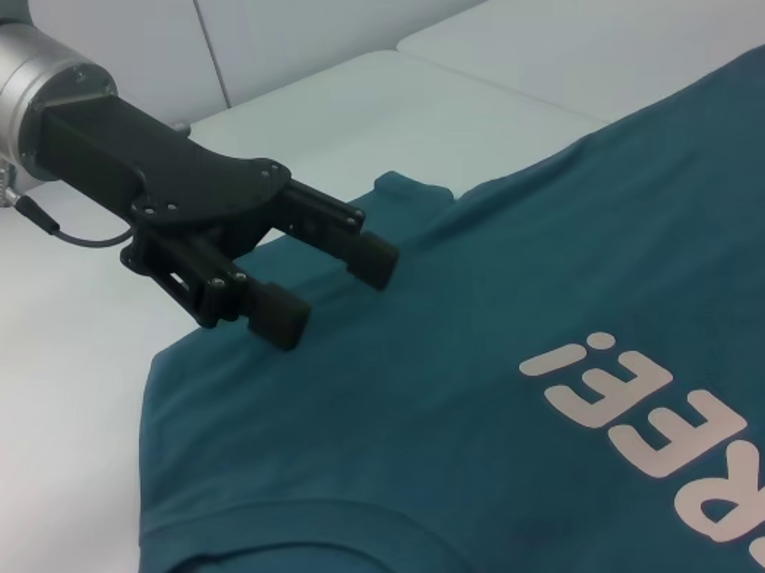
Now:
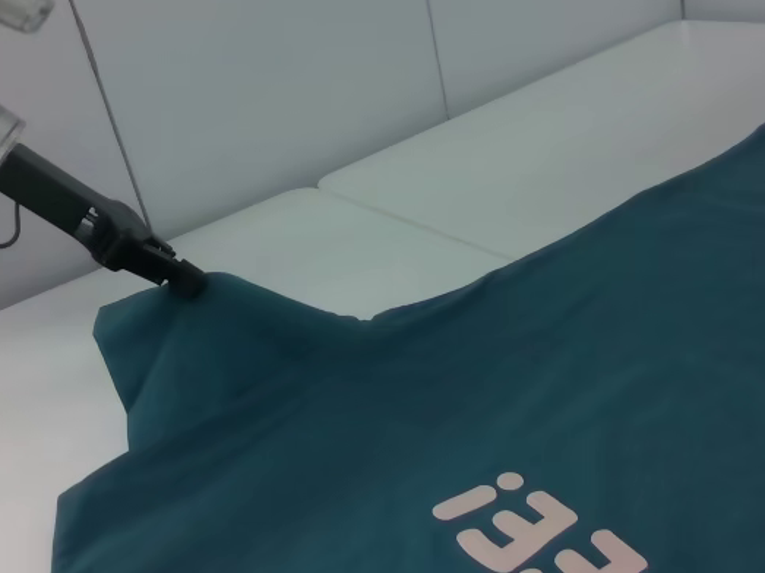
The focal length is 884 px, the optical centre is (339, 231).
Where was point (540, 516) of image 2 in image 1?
[633, 375]
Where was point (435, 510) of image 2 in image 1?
[522, 367]
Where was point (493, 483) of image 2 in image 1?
[583, 342]
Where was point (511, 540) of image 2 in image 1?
[601, 396]
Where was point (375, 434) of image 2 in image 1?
[460, 293]
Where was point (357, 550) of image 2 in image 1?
[443, 401]
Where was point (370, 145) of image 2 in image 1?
[453, 6]
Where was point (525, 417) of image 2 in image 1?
[618, 279]
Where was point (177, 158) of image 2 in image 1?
[254, 18]
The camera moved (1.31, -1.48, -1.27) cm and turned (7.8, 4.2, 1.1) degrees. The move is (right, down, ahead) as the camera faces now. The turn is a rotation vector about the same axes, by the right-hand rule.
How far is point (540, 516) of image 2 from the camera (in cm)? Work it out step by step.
Same point in image 1: (633, 375)
Lens distortion: small
With the camera's turn undone = (633, 375) rotated by (-7.8, -4.2, -1.1) degrees = (574, 492)
Disparity in x = 574 − 540 = 34 px
Pixels from centre = 574 − 339 = 235 px
Depth = (focal length × move right − pixels from centre × move ahead) ÷ disparity = (884 × 1.31 − 235 × (-1.27)) ÷ 34 = (1158.04 − (-298.45)) ÷ 34 = 1456.49 ÷ 34 = 42.8 cm
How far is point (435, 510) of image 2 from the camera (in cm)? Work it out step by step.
Same point in image 1: (522, 367)
Lens distortion: small
With the camera's turn undone = (522, 367) rotated by (-7.8, -4.2, -1.1) degrees = (464, 488)
Disparity in x = 464 − 435 = 29 px
Pixels from centre = 464 − 339 = 125 px
Depth = (focal length × move right − pixels from centre × move ahead) ÷ disparity = (884 × 1.31 − 125 × (-1.27)) ÷ 29 = (1158.04 − (-158.75)) ÷ 29 = 1316.79 ÷ 29 = 45.4 cm
